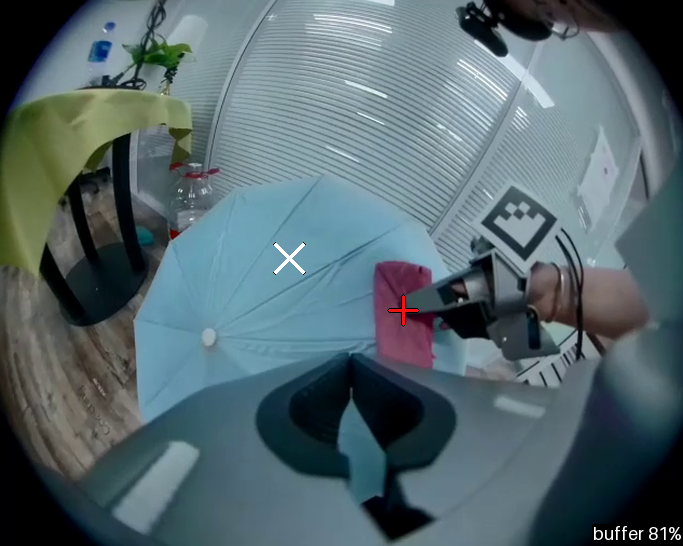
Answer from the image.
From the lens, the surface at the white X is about 9.0 in away.
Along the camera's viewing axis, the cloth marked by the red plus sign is 7.8 in out.
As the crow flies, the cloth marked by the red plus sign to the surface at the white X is 6.7 in.
